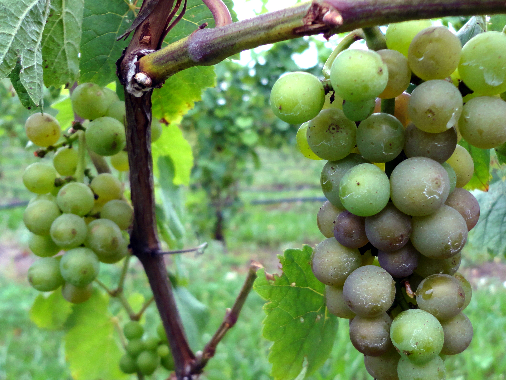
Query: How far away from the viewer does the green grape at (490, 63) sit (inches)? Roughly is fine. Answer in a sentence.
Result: The z-distance from the camera to the green grape at (490, 63) is 6 in.
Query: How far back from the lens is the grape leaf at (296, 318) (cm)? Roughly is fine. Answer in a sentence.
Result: The grape leaf at (296, 318) is at a depth of 20 cm.
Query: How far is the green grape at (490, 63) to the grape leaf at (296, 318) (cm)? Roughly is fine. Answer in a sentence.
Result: The real-world distance between the green grape at (490, 63) and the grape leaf at (296, 318) is approximately 10 cm.
